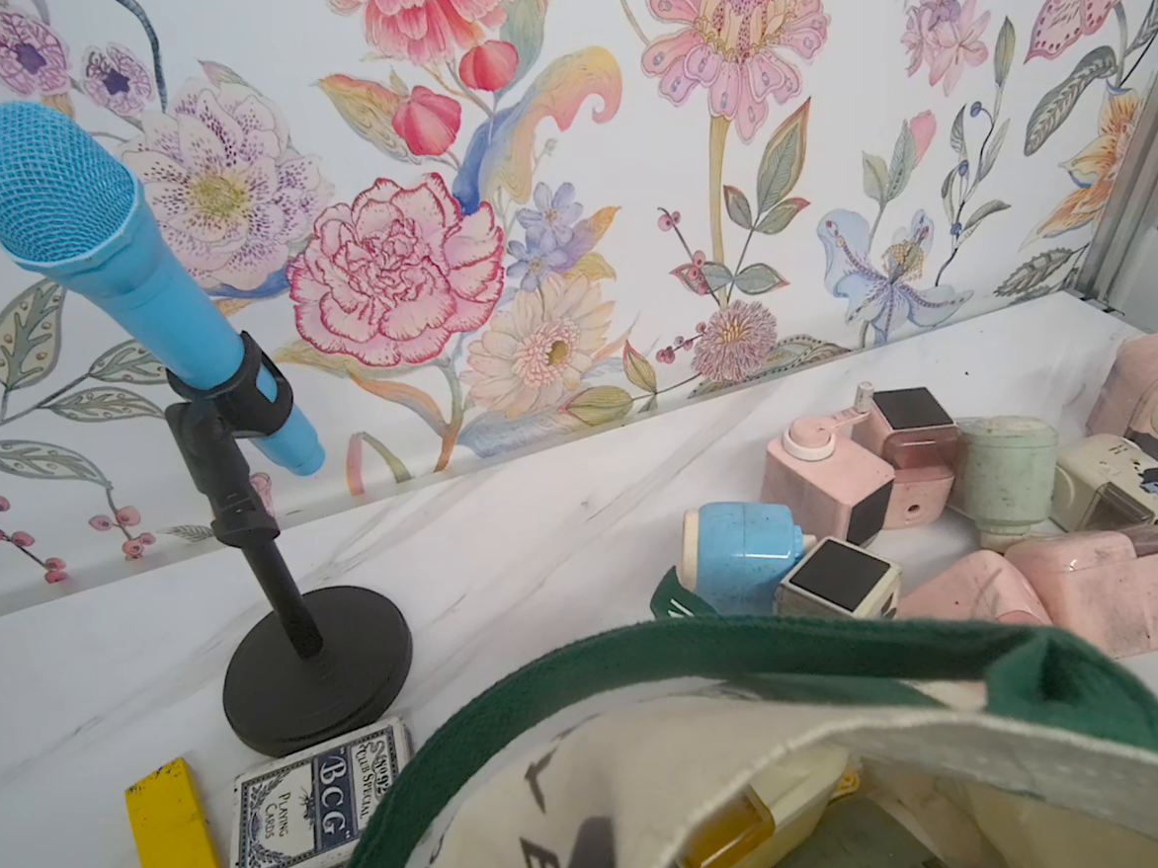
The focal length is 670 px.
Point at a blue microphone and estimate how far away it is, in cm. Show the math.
Position in the image: (58, 198)
Edges: (66, 287), (144, 197)
Span in the image = √((144 - 66)² + (287 - 197)²) = 119 px
Physical span ≈ 4.0 cm
Distance from the camera = focal length × physical span / span in the image = 670 × 4.0 / 119 = 22.5 cm
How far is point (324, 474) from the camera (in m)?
0.54
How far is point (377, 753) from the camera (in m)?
0.36
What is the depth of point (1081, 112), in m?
0.64
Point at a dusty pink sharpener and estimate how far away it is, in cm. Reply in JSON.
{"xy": [1106, 578], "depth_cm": 36.5}
